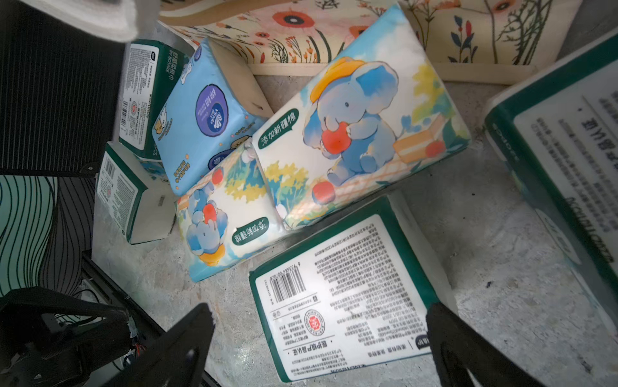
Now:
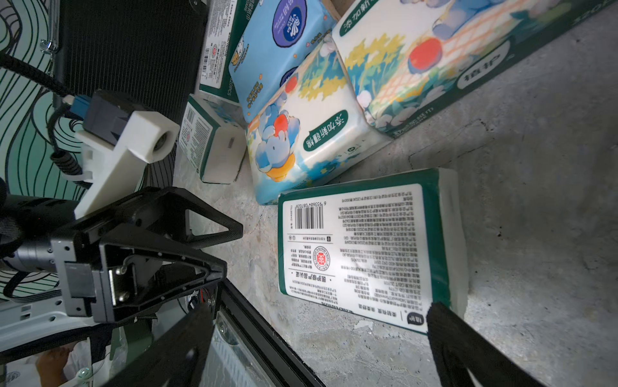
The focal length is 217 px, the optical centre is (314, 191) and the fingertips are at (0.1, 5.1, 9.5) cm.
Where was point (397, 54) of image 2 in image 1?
[304, 184]
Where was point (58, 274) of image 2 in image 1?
out of view
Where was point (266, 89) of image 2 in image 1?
[193, 169]
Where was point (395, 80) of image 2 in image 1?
[303, 204]
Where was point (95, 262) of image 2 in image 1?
out of view
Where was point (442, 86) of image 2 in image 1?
[340, 211]
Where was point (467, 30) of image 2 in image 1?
[350, 184]
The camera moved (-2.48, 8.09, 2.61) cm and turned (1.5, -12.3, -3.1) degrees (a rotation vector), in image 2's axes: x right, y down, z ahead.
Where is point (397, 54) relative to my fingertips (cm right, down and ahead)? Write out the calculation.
Match in image 1: (304, 184)
Lens distortion: small
Corrected for the turn = (304, 184) rotated by (-1.5, 12.3, 3.1) degrees = (351, 190)
Disparity in y = 190 - 54 = 136 px
Pixels from centre = 190 - 191 = -1 px
Depth = (focal length × move down - pixels from centre × move ahead) / disparity = (217 × 8.09 - (-1) × 2.61) / 136 = (1755.53 - (-2.61)) / 136 = 1758.14 / 136 = 12.9 cm
Right of the camera ≈ 4.9 cm
Down from the camera ≈ -7.6 cm
Offset = (right, down, depth) - fingertips = (4.9, -7.6, 12.9) - (0.1, 5.1, 9.5) = (4.8, -12.7, 3.4) cm
Between the fingers? no
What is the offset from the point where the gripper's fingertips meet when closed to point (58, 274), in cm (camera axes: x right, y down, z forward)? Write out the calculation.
Match in image 1: out of view, so can't triangulate
Estimated depth ≈ 14.8 cm
Right of the camera ≈ -17.5 cm
Down from the camera ≈ 5.3 cm
Offset = (right, down, depth) - fingertips = (-17.5, 5.3, 14.8) - (0.1, 5.1, 9.5) = (-17.6, 0.2, 5.3) cm
Between the fingers? no
